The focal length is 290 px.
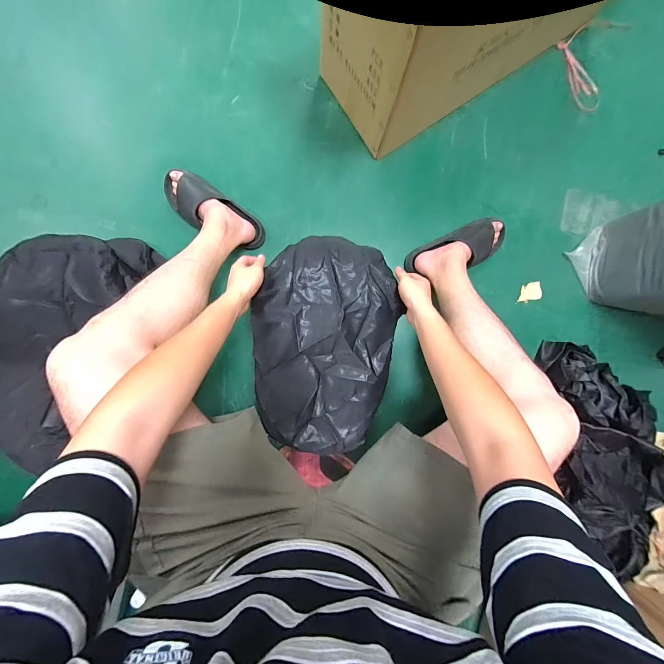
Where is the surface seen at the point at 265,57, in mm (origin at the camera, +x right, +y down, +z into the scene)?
(-189, -782, 838)

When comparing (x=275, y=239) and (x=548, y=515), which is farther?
(x=275, y=239)

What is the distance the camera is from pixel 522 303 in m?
0.90

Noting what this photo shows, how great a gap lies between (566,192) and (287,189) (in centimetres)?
83.6

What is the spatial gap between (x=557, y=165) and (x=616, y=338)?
0.56 m

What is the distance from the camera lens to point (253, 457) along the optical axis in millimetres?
521

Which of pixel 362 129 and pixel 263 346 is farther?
pixel 362 129

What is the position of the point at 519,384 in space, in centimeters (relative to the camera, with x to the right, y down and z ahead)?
(32.4, 9.1, 50.9)

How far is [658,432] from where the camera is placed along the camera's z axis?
0.90m

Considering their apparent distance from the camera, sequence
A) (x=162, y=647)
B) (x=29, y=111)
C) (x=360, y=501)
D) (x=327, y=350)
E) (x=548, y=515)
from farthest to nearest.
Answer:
1. (x=29, y=111)
2. (x=327, y=350)
3. (x=360, y=501)
4. (x=548, y=515)
5. (x=162, y=647)

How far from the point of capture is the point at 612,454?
0.83m

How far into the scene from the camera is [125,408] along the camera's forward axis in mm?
333

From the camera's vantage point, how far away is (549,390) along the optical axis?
20.02 inches

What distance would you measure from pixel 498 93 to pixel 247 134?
2.446 feet

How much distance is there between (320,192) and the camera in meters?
0.86

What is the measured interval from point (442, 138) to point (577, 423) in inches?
32.04

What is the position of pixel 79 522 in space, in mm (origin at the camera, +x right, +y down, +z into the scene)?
(-201, 151, 234)

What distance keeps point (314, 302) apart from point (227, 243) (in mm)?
305

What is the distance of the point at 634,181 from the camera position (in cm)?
88.8

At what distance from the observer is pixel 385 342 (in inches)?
24.75

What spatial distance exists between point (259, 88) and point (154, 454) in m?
0.98

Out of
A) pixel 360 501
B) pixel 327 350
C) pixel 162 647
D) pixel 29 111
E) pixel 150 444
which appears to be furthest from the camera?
pixel 29 111

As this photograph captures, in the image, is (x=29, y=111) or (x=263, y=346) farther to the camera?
(x=29, y=111)
